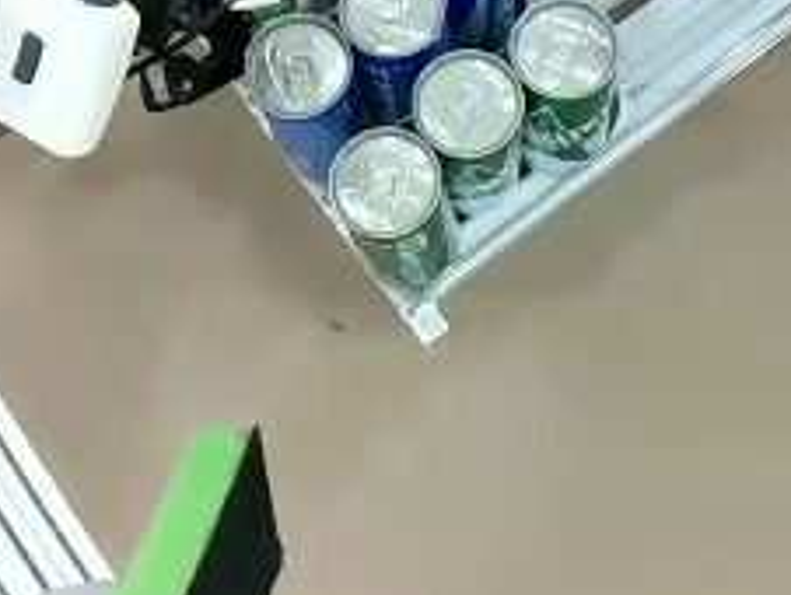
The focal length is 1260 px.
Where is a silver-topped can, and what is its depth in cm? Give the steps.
Position in the image: (390, 197)
Opposite edges: (355, 237), (442, 184)
Size in pixels = √((442 − 355)² + (237 − 184)²) = 102 px
Physical size ≈ 4.6 cm
Distance from the camera = focal length × physical size ÷ size in pixels = 1260 × 4.6 ÷ 102 = 56.8 cm
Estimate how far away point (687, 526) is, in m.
0.656
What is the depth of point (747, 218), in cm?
70.9
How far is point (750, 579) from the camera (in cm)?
64.7
